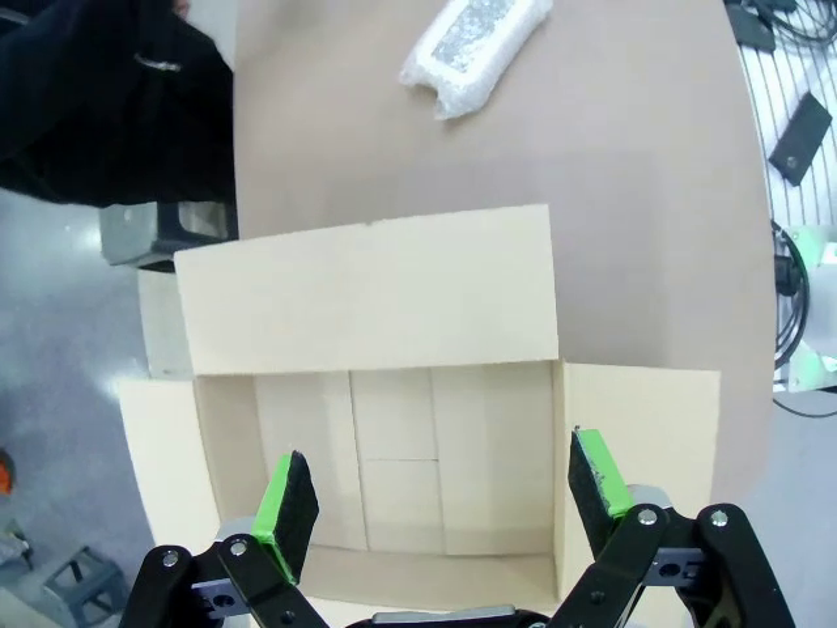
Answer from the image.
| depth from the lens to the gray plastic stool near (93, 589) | 67 in |
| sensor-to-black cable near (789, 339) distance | 20 in |
